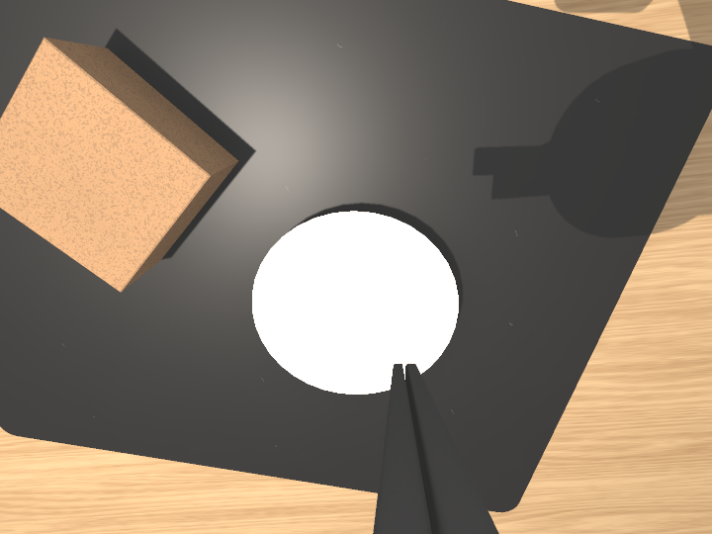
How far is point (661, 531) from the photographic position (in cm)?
39.3

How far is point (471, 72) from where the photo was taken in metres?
0.245

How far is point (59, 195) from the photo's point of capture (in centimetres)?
22.5

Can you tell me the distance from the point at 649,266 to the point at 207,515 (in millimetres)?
435

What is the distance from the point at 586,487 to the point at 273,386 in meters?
0.294

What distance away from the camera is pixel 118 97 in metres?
0.207

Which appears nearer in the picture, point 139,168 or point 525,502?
point 139,168

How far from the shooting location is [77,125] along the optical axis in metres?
0.211

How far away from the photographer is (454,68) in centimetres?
24.5

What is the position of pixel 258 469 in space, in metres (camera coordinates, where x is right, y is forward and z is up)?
(-0.087, 0.373, -0.181)

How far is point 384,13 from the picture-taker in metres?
0.235

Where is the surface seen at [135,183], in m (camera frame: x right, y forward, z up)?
(-0.117, 0.222, 0.044)

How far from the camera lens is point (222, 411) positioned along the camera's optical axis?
0.348 meters

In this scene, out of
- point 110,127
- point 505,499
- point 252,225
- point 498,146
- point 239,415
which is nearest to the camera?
point 110,127

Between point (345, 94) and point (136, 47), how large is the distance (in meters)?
0.125

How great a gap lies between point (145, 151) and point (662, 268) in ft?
1.105

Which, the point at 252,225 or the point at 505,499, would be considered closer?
the point at 252,225
